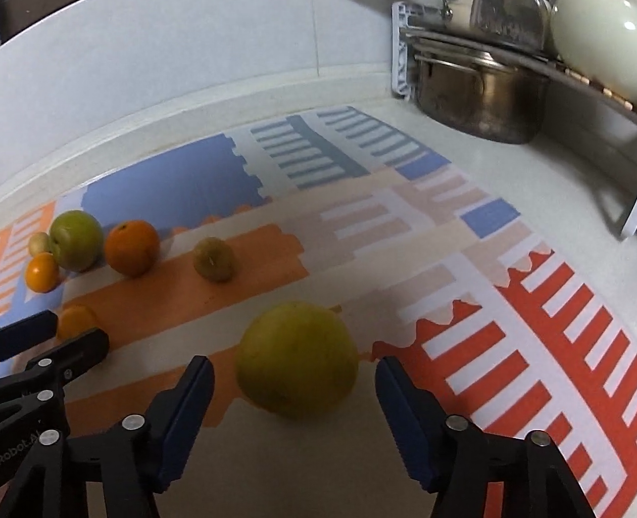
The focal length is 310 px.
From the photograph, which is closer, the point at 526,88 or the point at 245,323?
the point at 245,323

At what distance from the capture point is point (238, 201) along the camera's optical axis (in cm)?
24.8

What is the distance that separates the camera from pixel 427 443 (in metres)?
0.067

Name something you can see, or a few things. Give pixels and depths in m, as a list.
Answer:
- yellow citrus (296, 357): 0.103 m

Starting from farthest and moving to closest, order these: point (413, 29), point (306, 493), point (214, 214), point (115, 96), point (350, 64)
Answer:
point (350, 64) > point (413, 29) > point (115, 96) > point (214, 214) > point (306, 493)

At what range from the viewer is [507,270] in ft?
0.595

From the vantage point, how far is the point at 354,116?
14.48 inches

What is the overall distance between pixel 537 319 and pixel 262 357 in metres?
0.162

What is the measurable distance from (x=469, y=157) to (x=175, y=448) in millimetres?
348

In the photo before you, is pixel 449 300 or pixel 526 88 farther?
pixel 526 88

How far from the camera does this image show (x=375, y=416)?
0.124m

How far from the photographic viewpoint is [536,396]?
0.121 metres

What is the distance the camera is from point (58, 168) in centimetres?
28.9

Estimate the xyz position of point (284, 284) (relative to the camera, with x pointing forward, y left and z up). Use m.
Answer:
(0.181, 0.020, -0.015)

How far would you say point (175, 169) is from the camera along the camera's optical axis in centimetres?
30.2

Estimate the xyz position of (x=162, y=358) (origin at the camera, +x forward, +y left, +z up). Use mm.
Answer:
(146, 83, -53)

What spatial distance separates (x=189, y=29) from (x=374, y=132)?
26.2 cm

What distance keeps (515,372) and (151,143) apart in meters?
0.434
